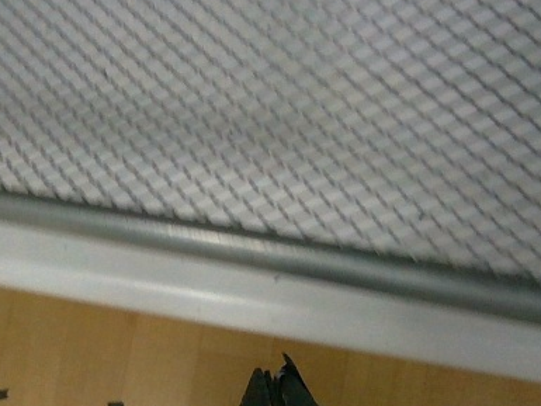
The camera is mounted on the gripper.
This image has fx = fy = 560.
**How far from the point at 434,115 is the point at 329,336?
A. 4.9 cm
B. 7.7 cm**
B

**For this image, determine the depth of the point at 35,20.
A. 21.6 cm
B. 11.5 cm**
A

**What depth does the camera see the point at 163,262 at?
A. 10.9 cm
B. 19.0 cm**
B

